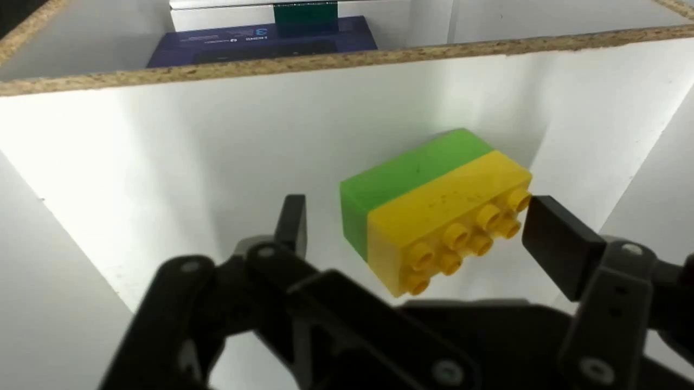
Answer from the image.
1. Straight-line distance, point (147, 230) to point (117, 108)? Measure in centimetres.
~6.6 cm
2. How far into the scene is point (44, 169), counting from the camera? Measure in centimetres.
Maybe 16.2 cm.
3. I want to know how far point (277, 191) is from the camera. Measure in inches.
7.3 in or so.
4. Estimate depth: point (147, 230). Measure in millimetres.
I'd estimate 192 mm.
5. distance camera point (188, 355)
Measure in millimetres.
It's roughly 77 mm from the lens.
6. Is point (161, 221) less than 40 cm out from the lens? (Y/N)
Y
